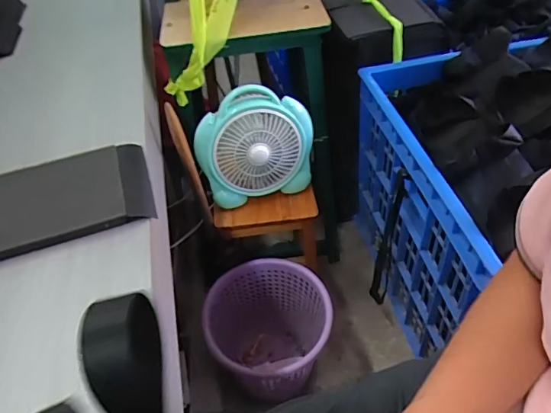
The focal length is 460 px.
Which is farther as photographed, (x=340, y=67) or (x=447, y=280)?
(x=340, y=67)

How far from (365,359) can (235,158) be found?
0.638m

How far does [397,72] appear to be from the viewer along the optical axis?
1.029 m

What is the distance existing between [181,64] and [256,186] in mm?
289

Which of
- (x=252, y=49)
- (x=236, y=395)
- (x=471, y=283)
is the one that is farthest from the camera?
(x=236, y=395)

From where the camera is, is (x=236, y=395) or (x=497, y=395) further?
(x=236, y=395)

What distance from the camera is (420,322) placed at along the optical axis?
39.96 inches

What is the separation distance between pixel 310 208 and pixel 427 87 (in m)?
0.385

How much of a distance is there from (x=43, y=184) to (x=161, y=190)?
18.9 centimetres

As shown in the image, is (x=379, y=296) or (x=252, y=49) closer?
(x=252, y=49)

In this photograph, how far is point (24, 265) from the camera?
52.4 centimetres

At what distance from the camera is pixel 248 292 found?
1.092m

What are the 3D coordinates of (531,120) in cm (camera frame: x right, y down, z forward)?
(49.4, -16.6, 87.9)

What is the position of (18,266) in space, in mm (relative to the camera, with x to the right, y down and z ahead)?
(-294, 69, 523)

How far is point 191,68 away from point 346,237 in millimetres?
751

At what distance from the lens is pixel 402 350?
1148 millimetres

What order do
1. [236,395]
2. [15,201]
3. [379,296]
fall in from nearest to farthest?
[15,201] → [236,395] → [379,296]

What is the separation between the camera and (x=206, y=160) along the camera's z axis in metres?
0.920

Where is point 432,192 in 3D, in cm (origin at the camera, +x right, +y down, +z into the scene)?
(28.0, -2.5, 81.4)

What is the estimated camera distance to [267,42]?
0.915 metres

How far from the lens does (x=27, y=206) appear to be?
0.650 m

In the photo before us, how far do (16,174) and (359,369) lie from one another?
90.0cm

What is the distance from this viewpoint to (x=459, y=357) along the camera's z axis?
34.2 centimetres
